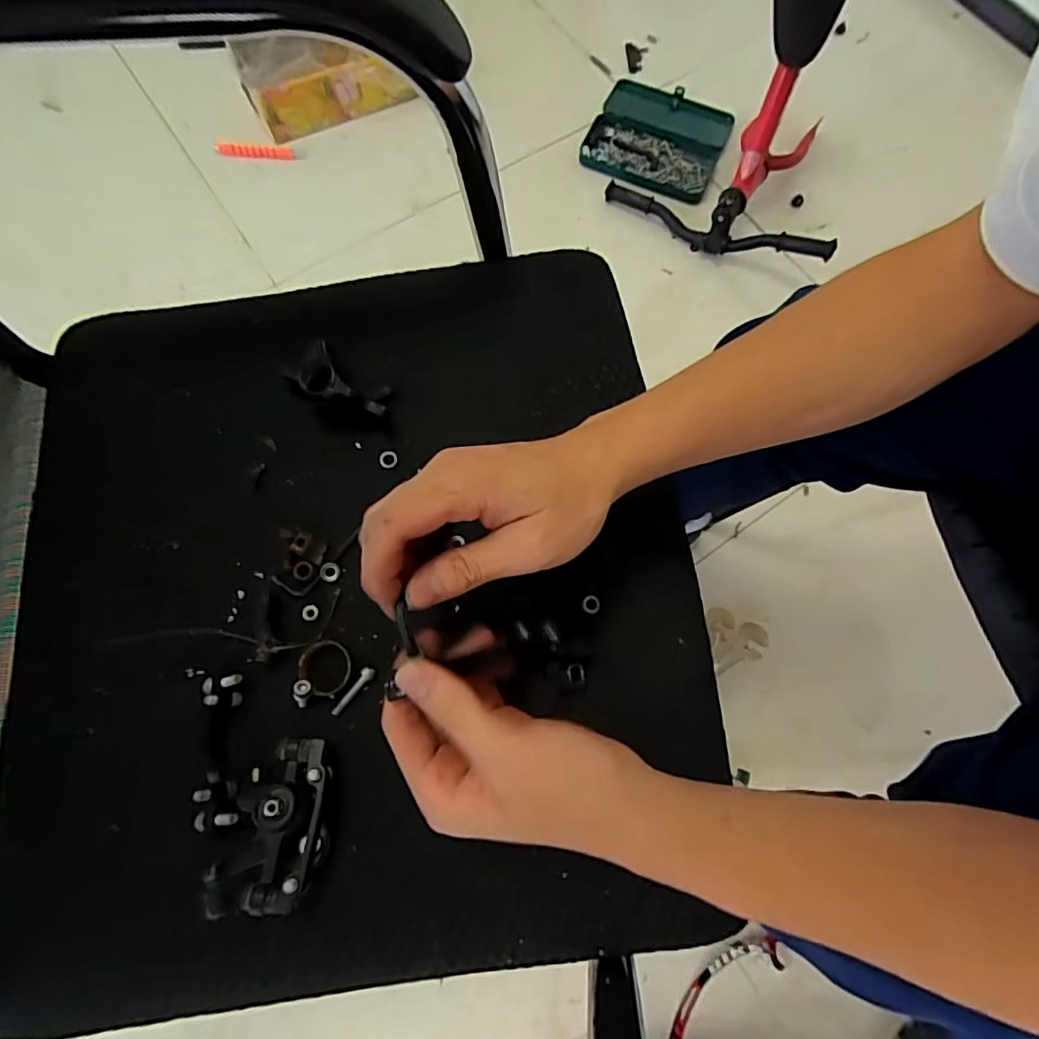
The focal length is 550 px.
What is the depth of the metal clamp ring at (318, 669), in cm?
33.7
